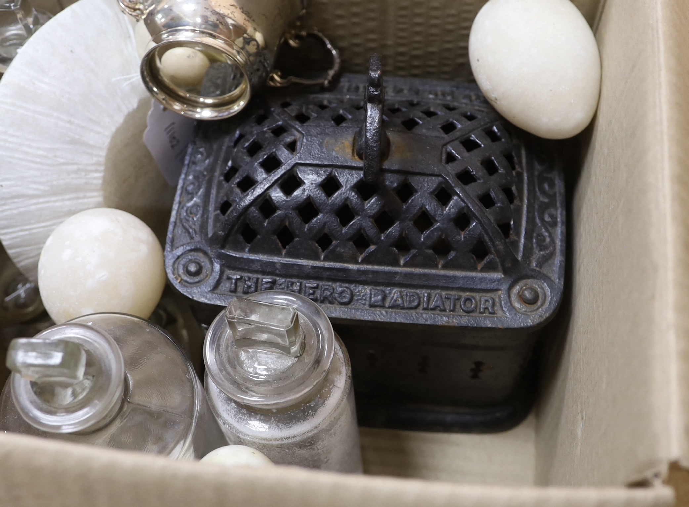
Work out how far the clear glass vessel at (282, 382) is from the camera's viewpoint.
approx. 43.9 cm
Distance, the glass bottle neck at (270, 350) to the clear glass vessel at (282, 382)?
approx. 1.7 cm
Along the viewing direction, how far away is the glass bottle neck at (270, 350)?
approx. 44.4 cm
